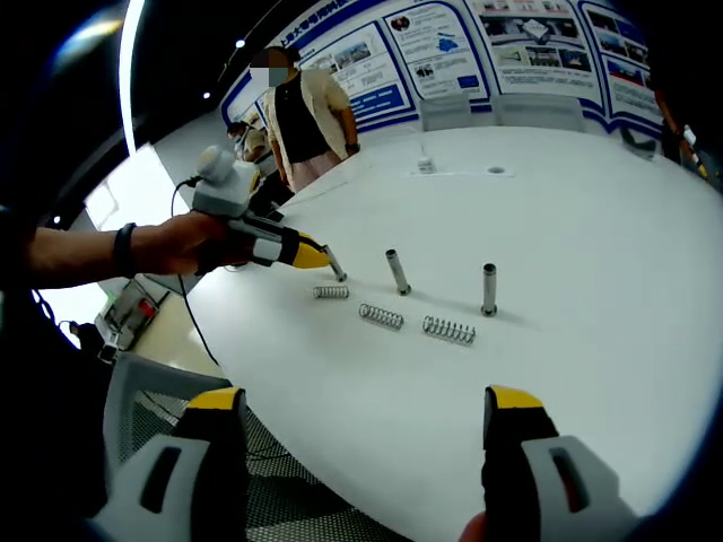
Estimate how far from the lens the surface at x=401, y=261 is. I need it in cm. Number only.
32.3
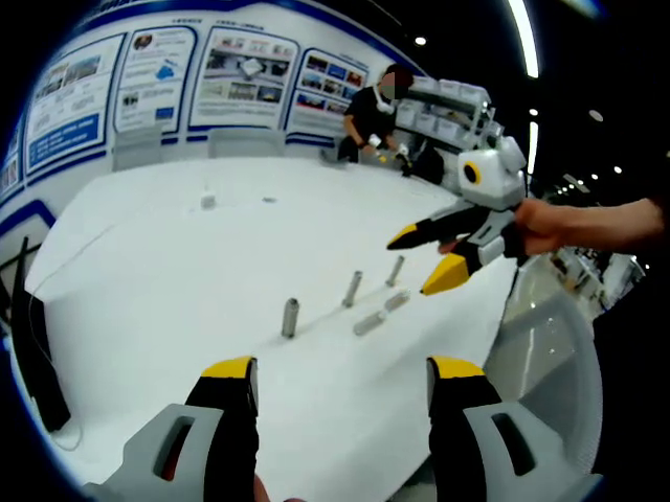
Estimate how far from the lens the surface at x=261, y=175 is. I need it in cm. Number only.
74.8
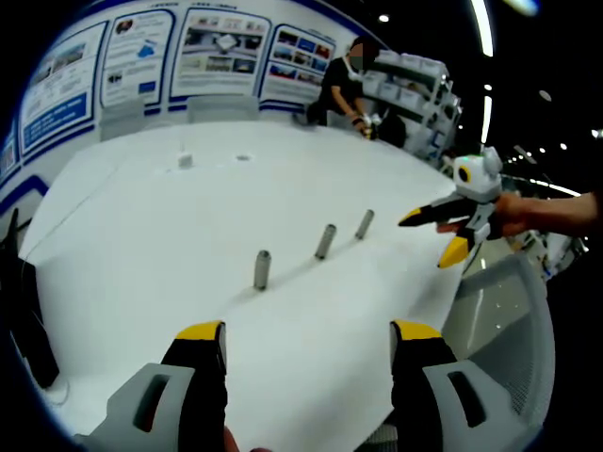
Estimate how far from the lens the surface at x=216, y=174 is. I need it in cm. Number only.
41.6
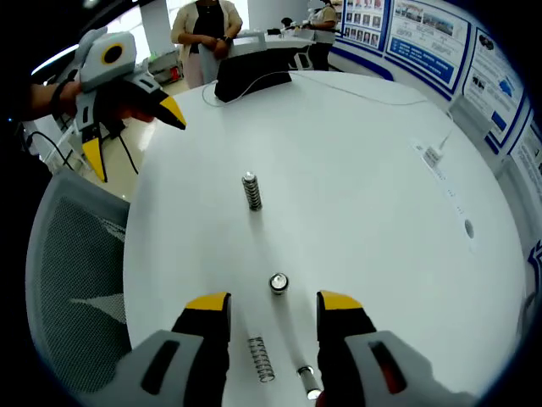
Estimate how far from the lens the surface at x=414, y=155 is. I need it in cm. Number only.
27.5
